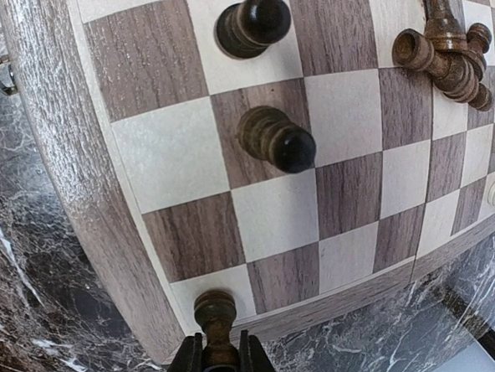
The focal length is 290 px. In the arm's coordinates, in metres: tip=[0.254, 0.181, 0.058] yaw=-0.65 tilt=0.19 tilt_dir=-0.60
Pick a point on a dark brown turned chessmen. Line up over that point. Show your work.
Dark brown turned chessmen: at (267, 134)
Going straight down, the gripper lands at: (210, 307)
Gap right in the image ≈ 0.012 m
Gap up in the image ≈ 0.073 m
Image right, in the arm's axes = (cos(yaw), sin(yaw)) = (cos(-0.65), sin(-0.65)) = (0.796, -0.605)
Image up, in the arm's axes = (-sin(yaw), cos(yaw)) = (0.605, 0.796)
Move = gap right · image right + gap up · image up = 0.012 · (0.796, -0.605) + 0.073 · (0.605, 0.796) = (0.054, 0.051) m
Target = tip + move = (0.254, 0.181) + (0.054, 0.051) = (0.308, 0.232) m
Distance to move = √(0.054² + 0.051²) = 0.074 m
Lined up before the move (within 0.02 m)? 0.074 ≥ 0.02, so no
